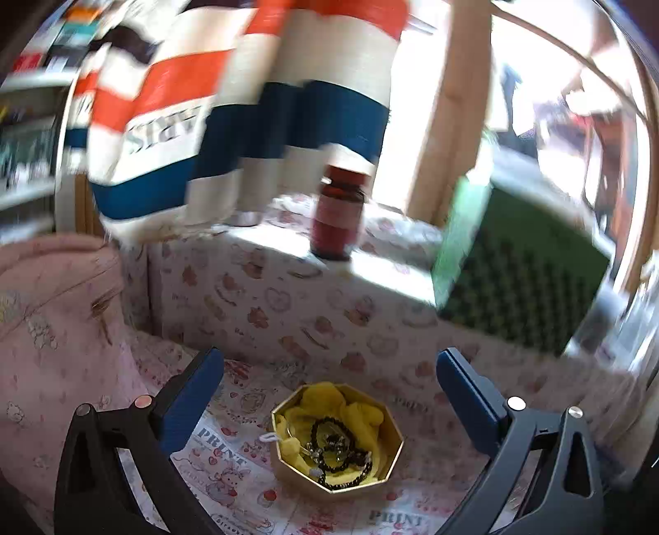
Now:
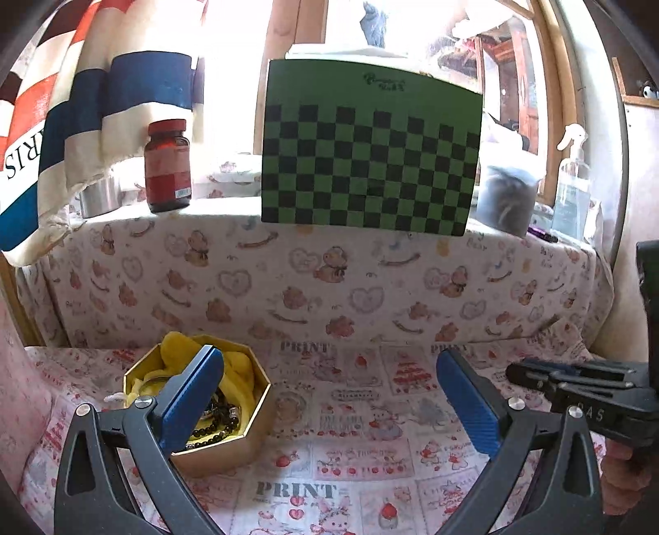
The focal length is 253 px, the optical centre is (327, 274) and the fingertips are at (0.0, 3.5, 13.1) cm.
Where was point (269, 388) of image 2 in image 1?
[402, 444]
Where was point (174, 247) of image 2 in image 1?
[336, 301]
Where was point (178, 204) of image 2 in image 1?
[343, 257]
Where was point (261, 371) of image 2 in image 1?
[395, 428]
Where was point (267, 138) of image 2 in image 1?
[470, 256]
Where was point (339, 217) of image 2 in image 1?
[493, 330]
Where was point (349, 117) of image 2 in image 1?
[528, 258]
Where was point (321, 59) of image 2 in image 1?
[523, 200]
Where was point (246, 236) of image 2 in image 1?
[411, 316]
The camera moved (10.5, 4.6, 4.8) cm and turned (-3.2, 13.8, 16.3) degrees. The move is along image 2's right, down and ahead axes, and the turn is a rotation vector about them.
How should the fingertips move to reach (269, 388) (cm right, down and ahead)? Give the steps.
In image 1: (402, 444)
Lens distortion: too large to triangulate
Depth ~ 16.8 cm
Right of the camera ~ -4.2 cm
Down from the camera ~ 8.3 cm
From the fingertips = (right, down, depth) - fingertips = (-4.2, 8.3, 16.8) - (0.0, 3.5, 13.1) = (-4.2, 4.8, 3.7) cm
Would closing now pinch that exact spot? no
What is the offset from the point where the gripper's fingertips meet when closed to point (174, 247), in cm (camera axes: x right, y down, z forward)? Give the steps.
In image 1: (336, 301)
Lens distortion: too large to triangulate
Depth ~ 22.1 cm
Right of the camera ~ -15.5 cm
Down from the camera ~ -2.7 cm
From the fingertips = (right, down, depth) - fingertips = (-15.5, -2.7, 22.1) - (0.0, 3.5, 13.1) = (-15.5, -6.2, 9.0) cm
Would closing now pinch that exact spot? no
